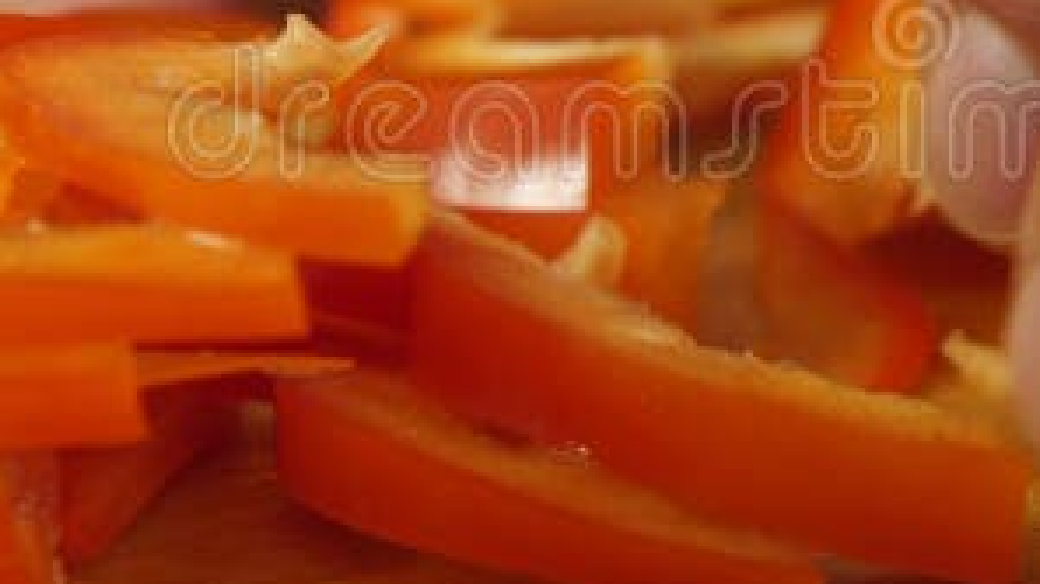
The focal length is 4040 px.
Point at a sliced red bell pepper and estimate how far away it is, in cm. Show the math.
Position in the image: (709, 414)
Opposite edges: (414, 295), (1017, 540)
Span in pixels = √((1017 − 414)² + (540 − 295)²) = 651 px
True span ≈ 3.6 cm
Depth = focal length × true span / span in pixels = 4040 × 3.6 / 651 = 22.3 cm
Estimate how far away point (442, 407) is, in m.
0.23
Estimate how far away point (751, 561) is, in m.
0.22
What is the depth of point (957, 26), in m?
0.22
